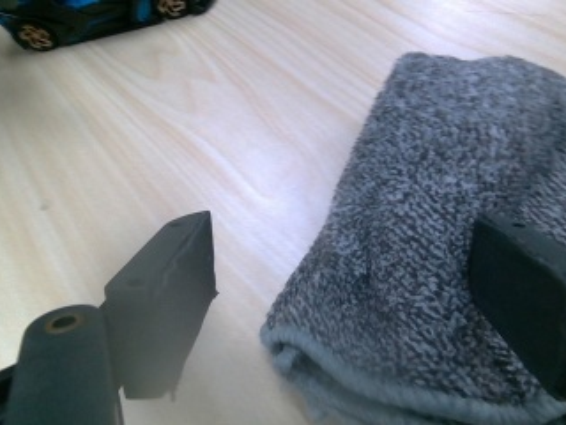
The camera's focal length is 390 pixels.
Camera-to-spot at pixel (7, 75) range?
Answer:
10.3 in
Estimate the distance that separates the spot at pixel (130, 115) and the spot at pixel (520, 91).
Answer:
7.6 in
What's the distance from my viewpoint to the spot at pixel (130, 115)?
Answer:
8.7 in
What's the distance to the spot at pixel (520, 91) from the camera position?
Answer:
5.0 in
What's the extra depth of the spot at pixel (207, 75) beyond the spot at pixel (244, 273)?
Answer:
2.6 in
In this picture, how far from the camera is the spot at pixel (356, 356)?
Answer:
4.6 in
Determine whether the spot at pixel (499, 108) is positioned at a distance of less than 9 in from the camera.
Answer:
Yes
